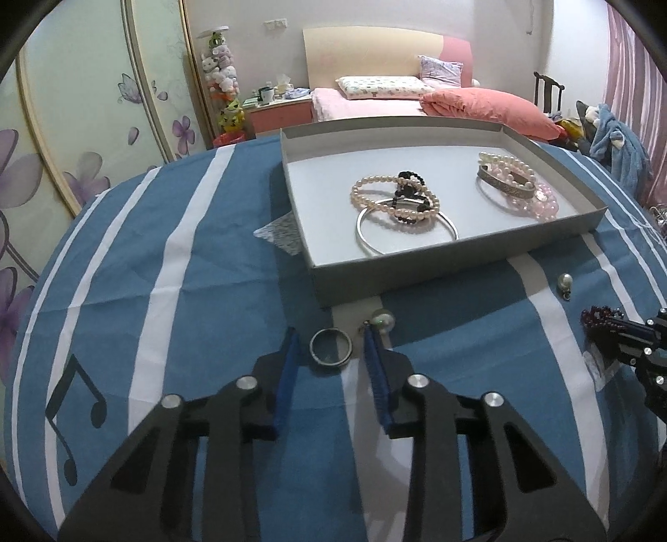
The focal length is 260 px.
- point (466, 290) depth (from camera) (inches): 5.6
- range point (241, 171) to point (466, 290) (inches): 9.8
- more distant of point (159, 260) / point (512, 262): point (159, 260)
